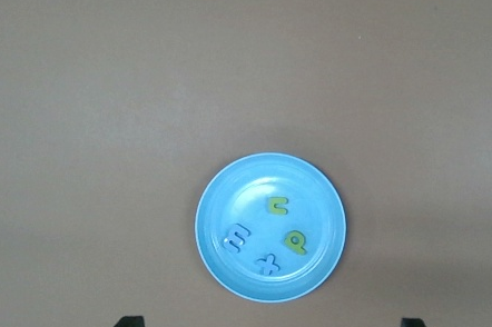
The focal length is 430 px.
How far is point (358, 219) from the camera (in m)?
0.594
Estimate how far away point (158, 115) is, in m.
0.593
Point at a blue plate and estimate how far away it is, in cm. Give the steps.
Position in the image: (269, 221)
Edge pixels: (195, 228), (345, 228)
Size in the image = 345 − 195 = 150 px
Physical size ≈ 19.9 cm
Depth = focal length × physical size / size in the image = 430 × 19.9 / 150 = 57.0 cm
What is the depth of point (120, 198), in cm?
59.6
